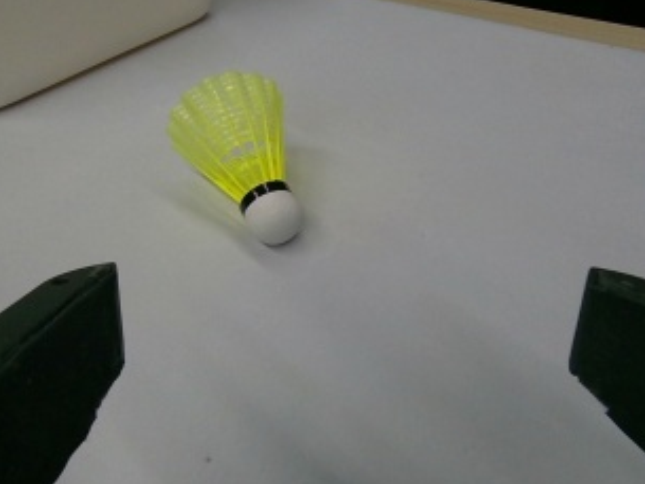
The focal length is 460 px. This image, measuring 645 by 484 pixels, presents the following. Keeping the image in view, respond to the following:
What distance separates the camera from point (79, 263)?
22.2cm

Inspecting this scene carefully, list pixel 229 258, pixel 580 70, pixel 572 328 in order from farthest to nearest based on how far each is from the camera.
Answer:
pixel 580 70 → pixel 229 258 → pixel 572 328

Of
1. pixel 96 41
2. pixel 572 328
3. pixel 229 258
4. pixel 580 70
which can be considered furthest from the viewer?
pixel 96 41

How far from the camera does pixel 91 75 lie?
0.368 metres

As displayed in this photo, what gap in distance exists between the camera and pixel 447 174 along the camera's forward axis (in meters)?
0.250

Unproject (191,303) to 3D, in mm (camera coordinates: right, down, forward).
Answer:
(-58, 27, 200)

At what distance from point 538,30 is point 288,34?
201mm

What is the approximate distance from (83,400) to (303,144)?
0.224 m

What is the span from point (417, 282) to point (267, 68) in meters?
0.232

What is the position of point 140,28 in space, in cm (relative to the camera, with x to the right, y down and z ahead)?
(-15.5, -18.2, 38.1)

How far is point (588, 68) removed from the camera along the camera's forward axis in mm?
320

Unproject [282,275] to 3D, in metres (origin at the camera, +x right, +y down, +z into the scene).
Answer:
(-0.018, 0.015, 0.208)

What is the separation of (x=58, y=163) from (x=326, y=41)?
0.230 metres

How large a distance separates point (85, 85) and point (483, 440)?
1.211 ft

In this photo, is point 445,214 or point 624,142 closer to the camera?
point 445,214

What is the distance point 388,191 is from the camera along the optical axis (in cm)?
24.4

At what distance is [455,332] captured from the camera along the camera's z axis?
181 millimetres

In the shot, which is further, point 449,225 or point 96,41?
point 96,41

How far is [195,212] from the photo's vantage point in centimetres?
24.1

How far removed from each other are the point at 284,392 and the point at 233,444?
0.025 m

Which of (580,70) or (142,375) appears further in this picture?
(580,70)

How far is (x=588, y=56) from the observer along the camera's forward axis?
1.093ft

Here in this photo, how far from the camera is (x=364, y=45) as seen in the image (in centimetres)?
37.2
